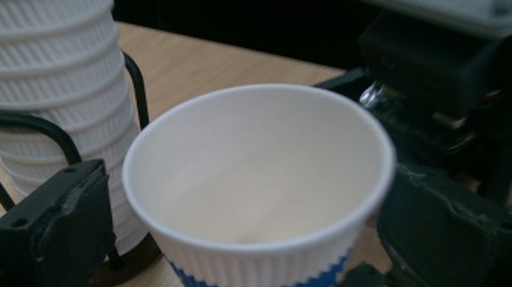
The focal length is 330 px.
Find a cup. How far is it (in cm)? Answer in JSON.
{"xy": [259, 166], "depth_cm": 13.4}
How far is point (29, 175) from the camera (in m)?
0.169
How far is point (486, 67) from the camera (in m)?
0.106
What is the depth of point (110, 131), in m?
0.172
